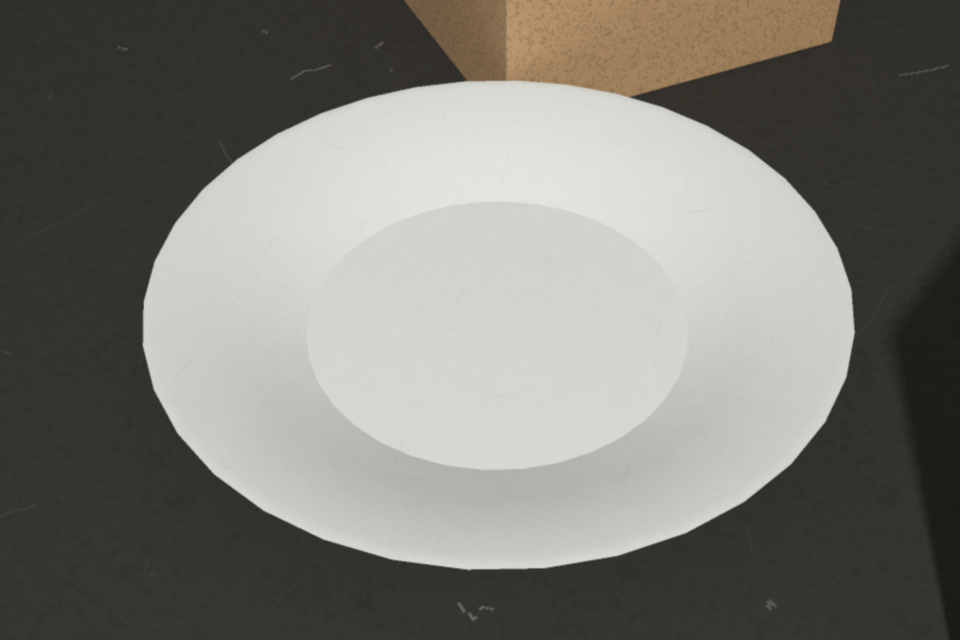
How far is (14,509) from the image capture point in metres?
0.27

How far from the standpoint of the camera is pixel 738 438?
26.0 cm

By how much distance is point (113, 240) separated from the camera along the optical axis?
1.090ft

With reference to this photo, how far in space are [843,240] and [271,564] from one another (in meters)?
0.17

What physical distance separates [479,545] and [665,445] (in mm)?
52

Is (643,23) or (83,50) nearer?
(643,23)

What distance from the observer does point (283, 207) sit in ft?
1.05

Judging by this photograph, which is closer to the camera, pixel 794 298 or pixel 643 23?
pixel 794 298

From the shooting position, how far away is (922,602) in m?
0.25

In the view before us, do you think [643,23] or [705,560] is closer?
[705,560]

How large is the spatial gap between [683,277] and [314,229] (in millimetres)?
97

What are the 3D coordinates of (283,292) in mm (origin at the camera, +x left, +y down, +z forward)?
(49, -7, 305)

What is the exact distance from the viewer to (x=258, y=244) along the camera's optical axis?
0.31 metres

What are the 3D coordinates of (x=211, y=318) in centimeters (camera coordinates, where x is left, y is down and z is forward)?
(6.4, 0.0, 29.0)

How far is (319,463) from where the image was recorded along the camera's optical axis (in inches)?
10.24

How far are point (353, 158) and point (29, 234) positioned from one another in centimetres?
9.1

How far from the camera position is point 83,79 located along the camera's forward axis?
15.33 inches
